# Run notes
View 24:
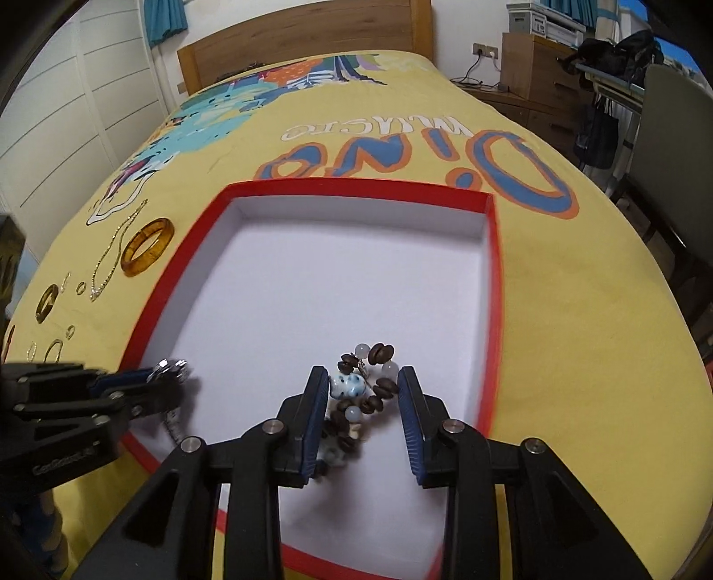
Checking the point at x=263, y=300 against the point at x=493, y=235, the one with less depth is the point at x=493, y=235.
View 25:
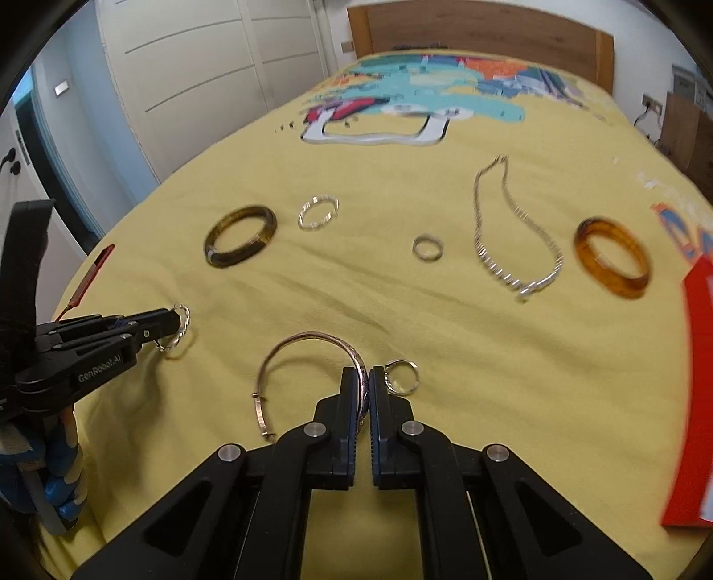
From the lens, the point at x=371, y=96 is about 51.0 centimetres away.
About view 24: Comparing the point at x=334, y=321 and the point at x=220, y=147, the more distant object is the point at x=220, y=147.
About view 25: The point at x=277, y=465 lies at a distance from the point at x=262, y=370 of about 9.5 centimetres.
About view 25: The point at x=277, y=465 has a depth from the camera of 6.3 centimetres.
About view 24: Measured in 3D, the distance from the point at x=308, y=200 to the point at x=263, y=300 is 7.9 centimetres.
